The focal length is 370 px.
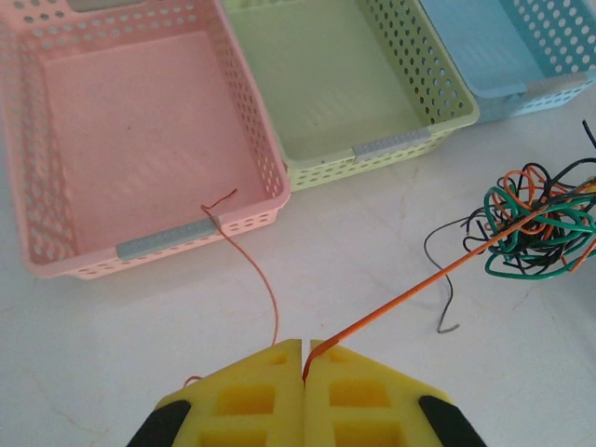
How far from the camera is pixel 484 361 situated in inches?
14.17

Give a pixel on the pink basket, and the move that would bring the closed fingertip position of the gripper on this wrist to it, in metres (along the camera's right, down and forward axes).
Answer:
(150, 122), offset (-0.165, -0.146, 0.308)

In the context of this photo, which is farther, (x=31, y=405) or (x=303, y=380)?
(x=31, y=405)

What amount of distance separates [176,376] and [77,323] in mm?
102

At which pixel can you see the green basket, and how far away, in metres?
[317, 84], 0.447 metres

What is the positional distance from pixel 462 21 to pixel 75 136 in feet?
1.71

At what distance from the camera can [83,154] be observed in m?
0.38

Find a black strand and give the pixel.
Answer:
(449, 299)

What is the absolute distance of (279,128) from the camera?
0.42 m

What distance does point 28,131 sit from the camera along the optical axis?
0.33m

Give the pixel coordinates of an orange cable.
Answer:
(410, 291)

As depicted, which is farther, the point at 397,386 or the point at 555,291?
the point at 555,291

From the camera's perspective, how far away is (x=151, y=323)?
1.105ft

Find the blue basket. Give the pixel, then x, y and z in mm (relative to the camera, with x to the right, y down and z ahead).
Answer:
(494, 47), at (271, -243, 503)

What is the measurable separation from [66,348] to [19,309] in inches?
2.27

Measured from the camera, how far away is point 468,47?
0.50m

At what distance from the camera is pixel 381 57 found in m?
0.47

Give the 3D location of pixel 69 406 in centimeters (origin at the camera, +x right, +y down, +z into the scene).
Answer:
(-19.4, 15.6, 30.7)

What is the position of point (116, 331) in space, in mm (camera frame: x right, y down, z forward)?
(-165, 98, 331)

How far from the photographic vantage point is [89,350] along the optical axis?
1.061 ft

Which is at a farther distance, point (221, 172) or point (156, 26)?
point (156, 26)

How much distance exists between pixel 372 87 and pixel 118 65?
0.996ft

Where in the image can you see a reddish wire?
(268, 284)
